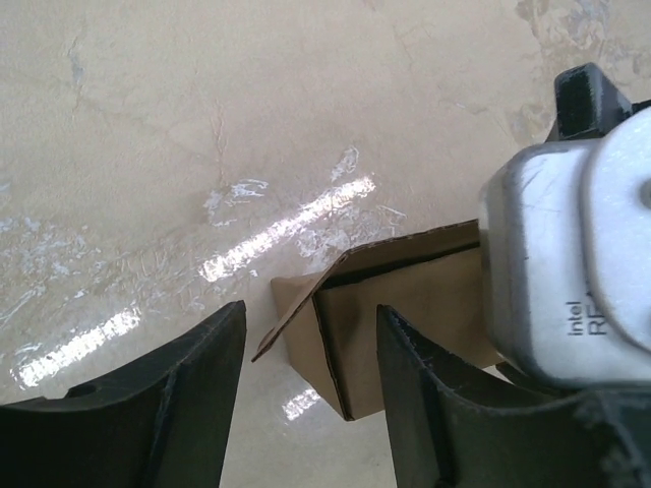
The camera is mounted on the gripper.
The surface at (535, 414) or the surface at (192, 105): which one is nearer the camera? the surface at (535, 414)
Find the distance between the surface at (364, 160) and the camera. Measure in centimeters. 30.0 cm
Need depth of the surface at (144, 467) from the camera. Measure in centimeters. 6.6 cm
